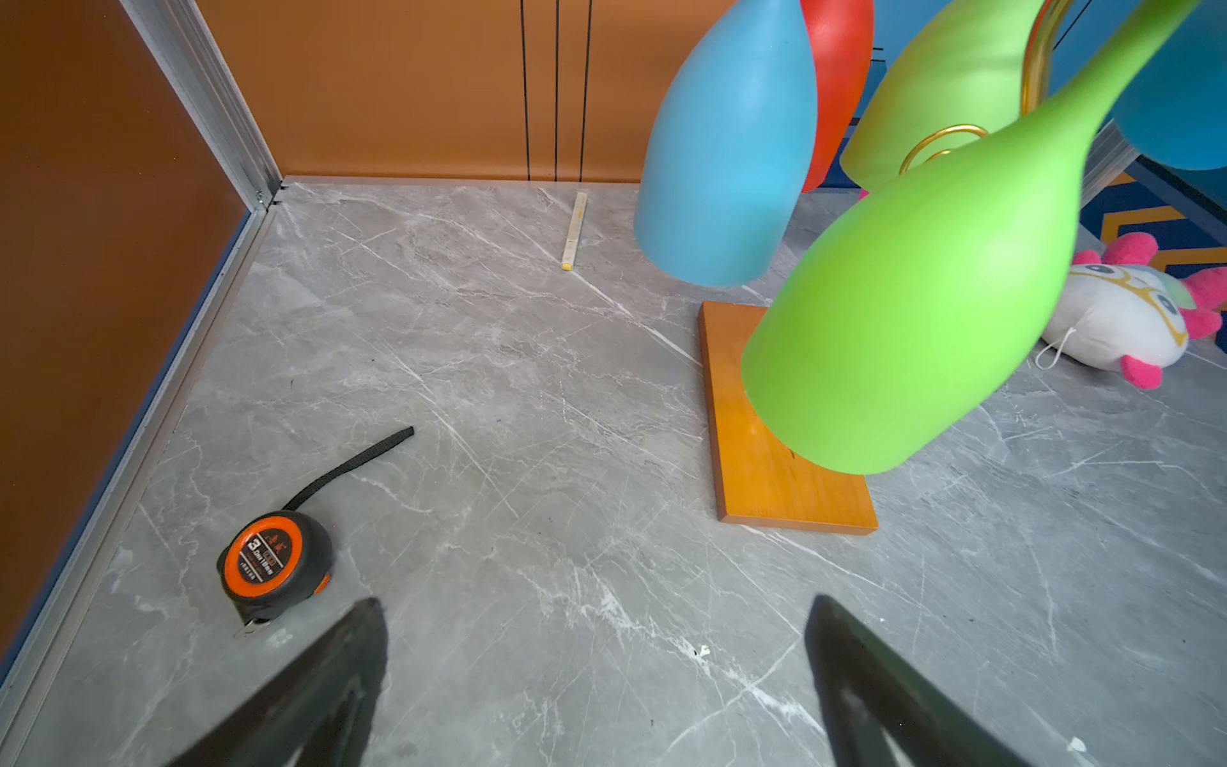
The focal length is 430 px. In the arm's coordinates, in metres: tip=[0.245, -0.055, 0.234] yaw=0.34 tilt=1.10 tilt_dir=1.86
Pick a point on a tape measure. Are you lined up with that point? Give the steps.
Tape measure: at (275, 565)
Where the gripper would land if lowered straight down: (561, 683)
Error right in the image ≈ -0.181 m
Error up in the image ≈ 0.056 m
Image right, in the arm's axes = (cos(yaw), sin(yaw)) = (cos(0.34), sin(0.34)) = (0.943, 0.333)
Image up, in the arm's axes = (-sin(yaw), cos(yaw)) = (-0.333, 0.943)
Move = error right × image right + error up × image up = -0.181 × (0.943, 0.333) + 0.056 × (-0.333, 0.943) = (-0.189, -0.007) m
Target = tip + move = (0.245, -0.055) + (-0.189, -0.007) = (0.056, -0.062) m
Distance to move = √((-0.189)² + (-0.007)²) = 0.189 m
Lined up (within 0.02 m)? 0.189 ≥ 0.02, so no
